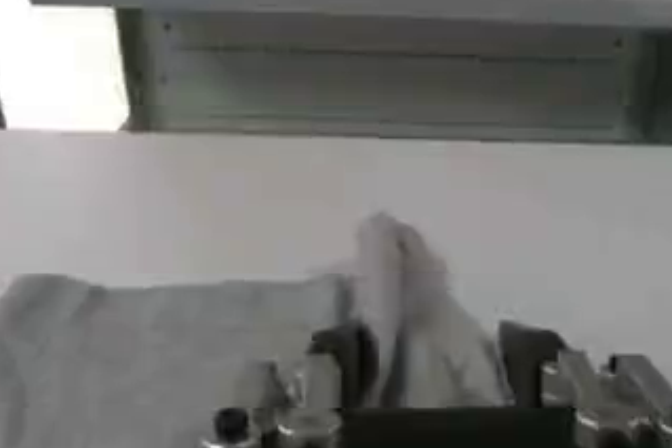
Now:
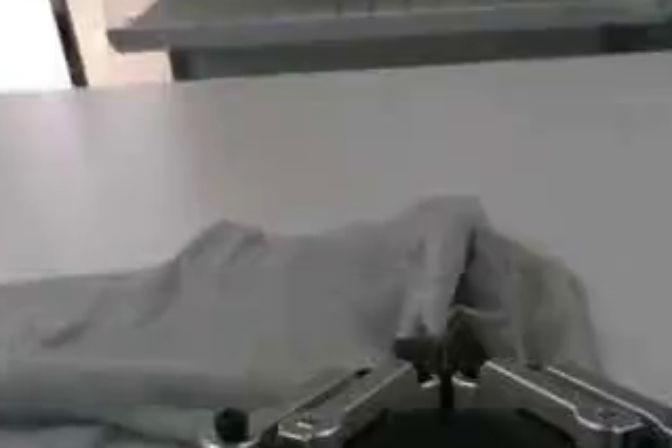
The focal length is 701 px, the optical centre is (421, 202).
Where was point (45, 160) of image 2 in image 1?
out of view
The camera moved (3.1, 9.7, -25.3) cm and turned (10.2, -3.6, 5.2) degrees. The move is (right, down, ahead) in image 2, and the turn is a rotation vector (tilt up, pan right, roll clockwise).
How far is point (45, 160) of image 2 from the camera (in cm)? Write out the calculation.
Same point in image 1: out of view, so can't triangulate
Depth ~ 45.2 cm
